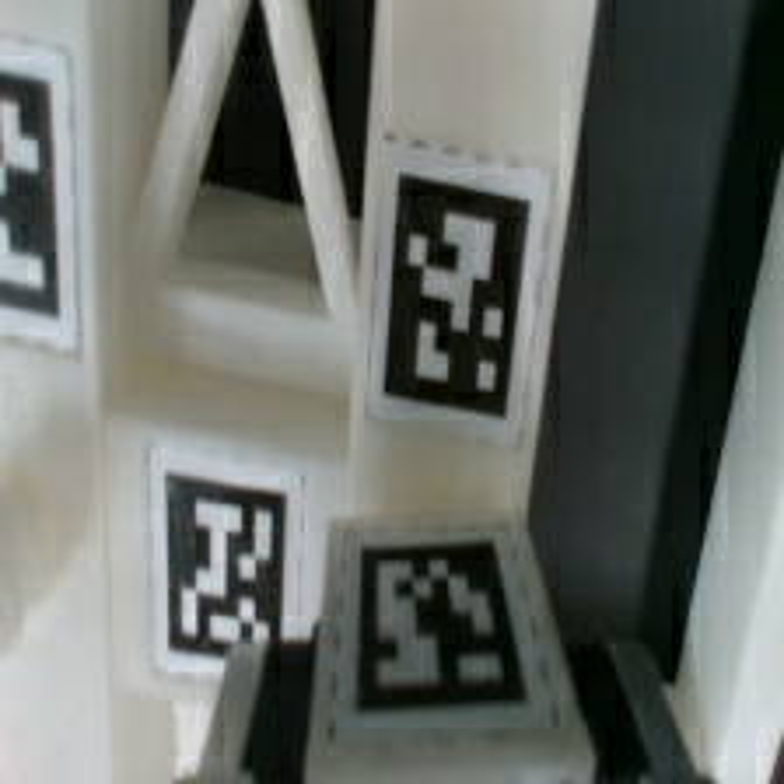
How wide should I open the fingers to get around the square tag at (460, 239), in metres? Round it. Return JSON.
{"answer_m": 0.02}
